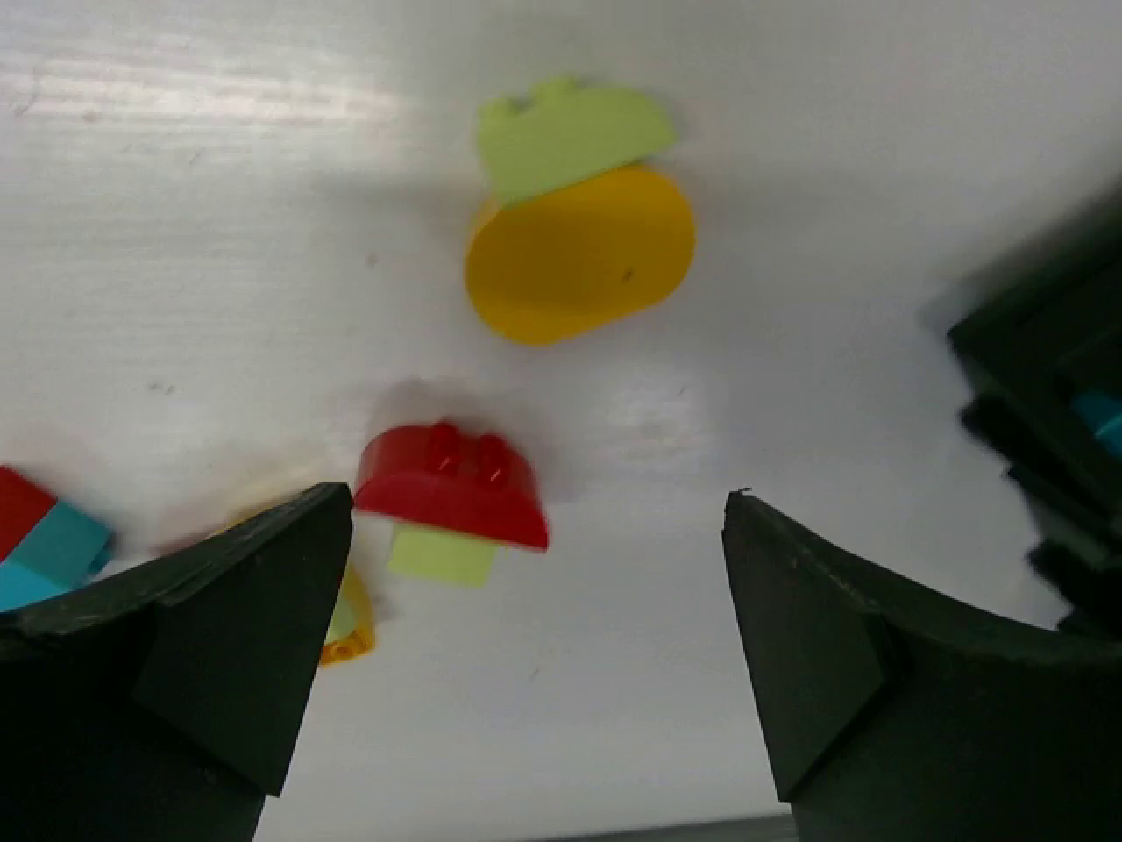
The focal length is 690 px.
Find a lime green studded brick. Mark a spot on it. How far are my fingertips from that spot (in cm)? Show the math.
Where the fingertips would meet: at (532, 504), depth ≈ 14.9 cm
Lime green studded brick: at (574, 130), depth ≈ 16.8 cm
Ahead = object depth − fingertip depth = 16.8 − 14.9 = 1.9 cm
Right of the fingertips ≈ 0.9 cm
Down from the fingertips ≈ -8.9 cm
Total distance = √(ahead² + right² + down²) = √(1.9² + 0.9² + (-8.9)²) = 9.1 cm
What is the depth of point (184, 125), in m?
0.18
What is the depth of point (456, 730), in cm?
29.5
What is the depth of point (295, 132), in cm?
18.7
